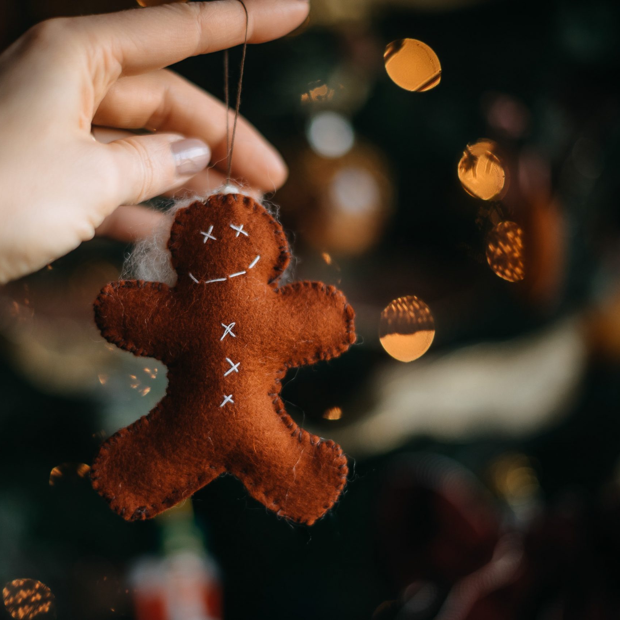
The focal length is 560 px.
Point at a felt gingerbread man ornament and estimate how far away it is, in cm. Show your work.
Pixel: (222, 369)
Opposite edges: (217, 475), (234, 194)
Size in pixels = √((234 - 217)² + (475 - 194)²) = 282 px
Physical size ≈ 9.0 cm
Distance from the camera = focal length × physical size / size in pixels = 560 × 9.0 / 282 = 17.9 cm
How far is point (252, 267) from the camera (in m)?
0.176
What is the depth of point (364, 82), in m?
0.244
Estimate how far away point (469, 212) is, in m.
0.252
